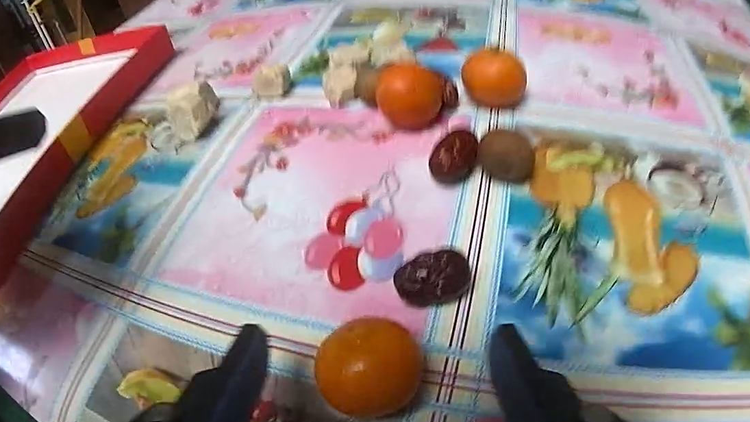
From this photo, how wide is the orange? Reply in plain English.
The physical width of the orange comes out to 3.1 centimeters.
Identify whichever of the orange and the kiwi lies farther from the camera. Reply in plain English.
Seen from the camera, of the orange and the kiwi the further one is the kiwi.
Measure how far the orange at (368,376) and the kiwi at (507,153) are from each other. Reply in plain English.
The orange and the kiwi sit about 11.0 centimeters from each other.
